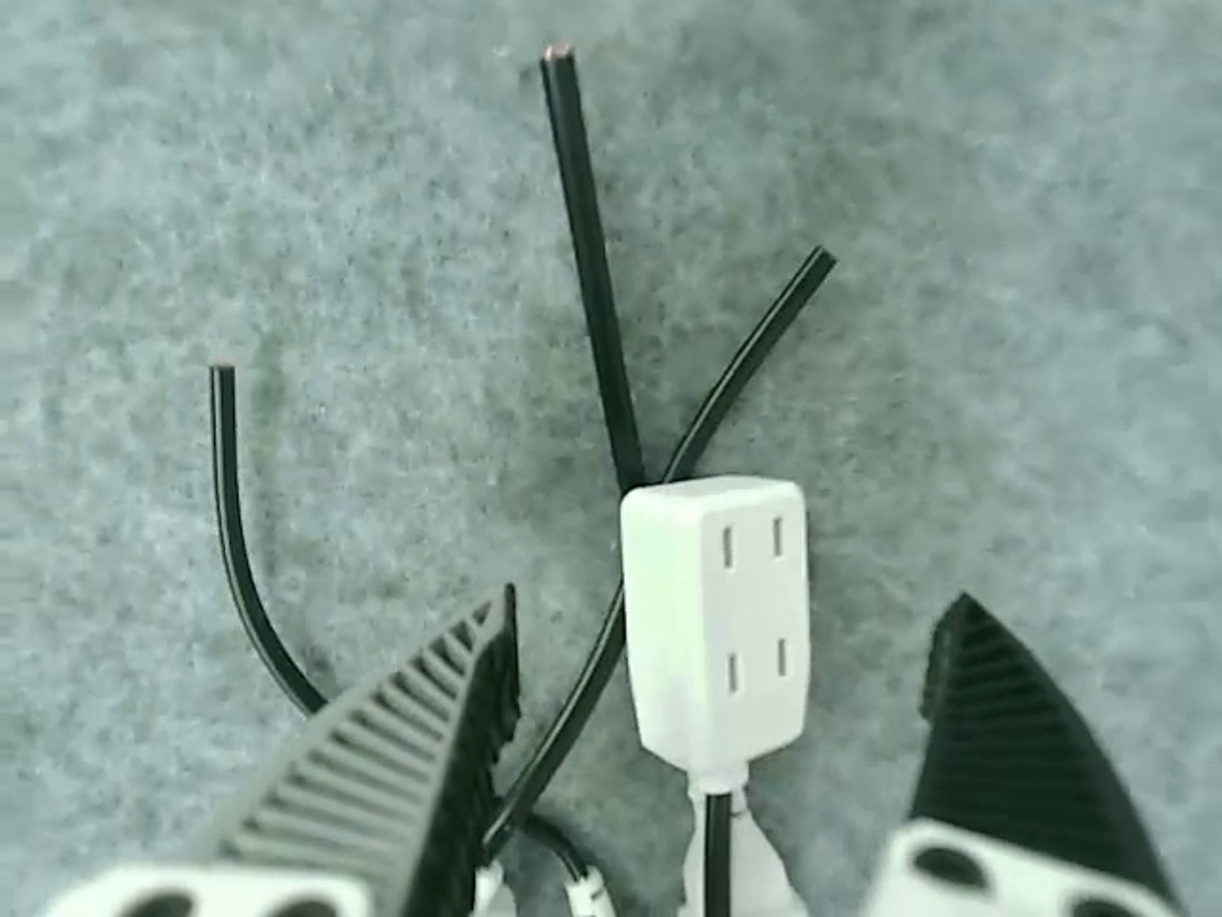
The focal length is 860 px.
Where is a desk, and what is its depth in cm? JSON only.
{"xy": [212, 172], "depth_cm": 14.2}
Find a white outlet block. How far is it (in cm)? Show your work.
Location: (711, 575)
Edges: (626, 639), (808, 630)
Span in the image = √((808 − 626)² + (639 − 630)²) = 182 px
True span ≈ 2.9 cm
Depth = focal length × true span ÷ span in the image = 860 × 2.9 ÷ 182 = 13.7 cm
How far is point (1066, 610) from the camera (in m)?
0.168
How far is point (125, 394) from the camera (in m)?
0.144
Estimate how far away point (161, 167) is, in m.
0.141
